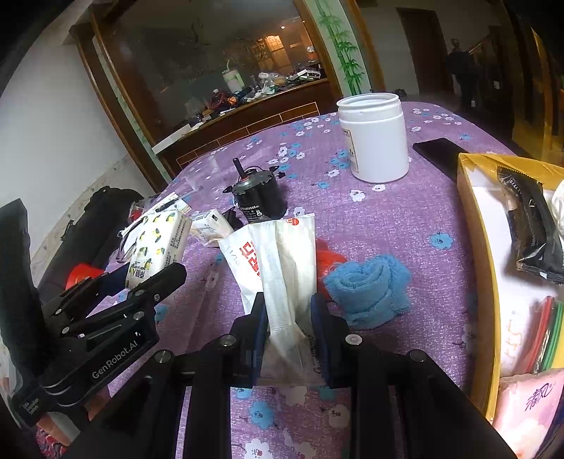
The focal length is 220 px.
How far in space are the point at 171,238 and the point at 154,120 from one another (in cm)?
157.5

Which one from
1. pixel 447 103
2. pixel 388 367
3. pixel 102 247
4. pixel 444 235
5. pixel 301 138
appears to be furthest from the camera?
pixel 447 103

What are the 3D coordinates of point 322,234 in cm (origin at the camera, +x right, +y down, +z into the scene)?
(3.6, -0.9, 22.4)

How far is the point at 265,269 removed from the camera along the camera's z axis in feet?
0.380

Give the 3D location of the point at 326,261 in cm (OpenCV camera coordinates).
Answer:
(2.9, 1.3, 16.0)

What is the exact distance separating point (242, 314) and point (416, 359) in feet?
0.518

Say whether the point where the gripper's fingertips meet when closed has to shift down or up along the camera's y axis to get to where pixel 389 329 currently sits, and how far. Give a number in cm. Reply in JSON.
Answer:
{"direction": "down", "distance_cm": 2.5}

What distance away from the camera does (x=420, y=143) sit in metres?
0.286

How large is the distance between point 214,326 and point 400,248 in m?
0.189

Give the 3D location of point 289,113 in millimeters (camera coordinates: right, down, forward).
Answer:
(9, -690, 1013)

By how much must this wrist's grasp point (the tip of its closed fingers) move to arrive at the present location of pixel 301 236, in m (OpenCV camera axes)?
(0.007, -0.041, 0.002)

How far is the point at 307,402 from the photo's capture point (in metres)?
0.117

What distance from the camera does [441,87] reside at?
2772 millimetres

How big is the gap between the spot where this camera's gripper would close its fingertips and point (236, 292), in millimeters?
98

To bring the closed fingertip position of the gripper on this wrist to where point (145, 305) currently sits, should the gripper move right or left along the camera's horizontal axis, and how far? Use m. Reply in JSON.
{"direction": "left", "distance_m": 0.089}

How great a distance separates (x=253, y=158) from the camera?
47.1cm

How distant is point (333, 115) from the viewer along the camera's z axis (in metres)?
0.523

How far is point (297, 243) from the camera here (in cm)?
12.9

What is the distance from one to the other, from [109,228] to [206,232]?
124.5 cm

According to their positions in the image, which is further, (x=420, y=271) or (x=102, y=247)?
(x=102, y=247)

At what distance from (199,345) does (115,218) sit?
4.425ft

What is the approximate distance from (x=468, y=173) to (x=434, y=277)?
0.353 feet

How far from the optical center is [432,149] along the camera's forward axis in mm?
262

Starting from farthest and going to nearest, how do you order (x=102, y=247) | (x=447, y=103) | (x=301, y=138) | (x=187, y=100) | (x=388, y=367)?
1. (x=447, y=103)
2. (x=187, y=100)
3. (x=102, y=247)
4. (x=301, y=138)
5. (x=388, y=367)

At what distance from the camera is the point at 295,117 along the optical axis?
3.382ft

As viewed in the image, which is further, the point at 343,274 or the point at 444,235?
the point at 444,235

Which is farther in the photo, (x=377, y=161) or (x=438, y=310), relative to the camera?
(x=377, y=161)
